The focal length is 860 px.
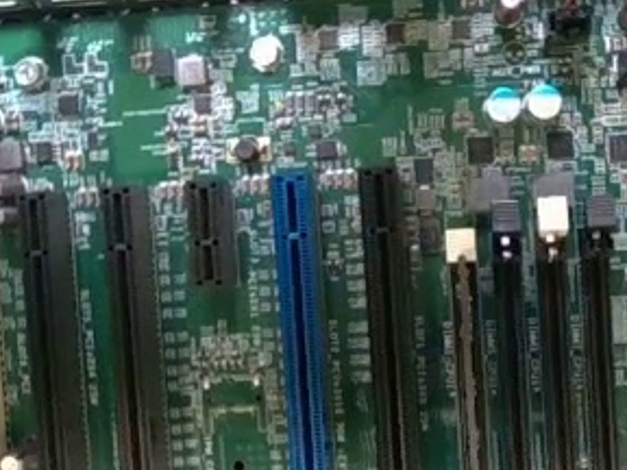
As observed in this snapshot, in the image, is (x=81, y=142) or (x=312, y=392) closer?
(x=312, y=392)

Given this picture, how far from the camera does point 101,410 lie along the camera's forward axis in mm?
218

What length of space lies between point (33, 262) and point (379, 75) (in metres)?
0.09

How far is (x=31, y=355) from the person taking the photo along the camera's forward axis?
0.21 meters

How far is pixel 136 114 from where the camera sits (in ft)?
0.71

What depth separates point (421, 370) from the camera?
204 millimetres

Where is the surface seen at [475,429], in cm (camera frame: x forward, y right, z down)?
(19.9, 3.9, 4.6)

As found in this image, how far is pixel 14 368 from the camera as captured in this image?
0.22 metres

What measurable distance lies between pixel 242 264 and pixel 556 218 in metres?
0.08

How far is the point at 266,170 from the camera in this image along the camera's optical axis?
21.1 centimetres

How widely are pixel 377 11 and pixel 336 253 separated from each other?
0.06 metres

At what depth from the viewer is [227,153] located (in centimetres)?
21.3

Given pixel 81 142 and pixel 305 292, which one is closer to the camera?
pixel 305 292

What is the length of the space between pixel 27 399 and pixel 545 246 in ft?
0.44

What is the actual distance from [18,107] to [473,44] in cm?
11.3

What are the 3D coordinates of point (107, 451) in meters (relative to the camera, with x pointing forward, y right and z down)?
(0.217, -0.050, 0.053)

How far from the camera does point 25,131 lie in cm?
22.2

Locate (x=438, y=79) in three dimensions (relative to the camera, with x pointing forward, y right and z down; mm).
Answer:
(204, 30, -37)

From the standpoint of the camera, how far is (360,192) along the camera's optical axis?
0.20 m

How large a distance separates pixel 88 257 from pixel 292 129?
6.0cm
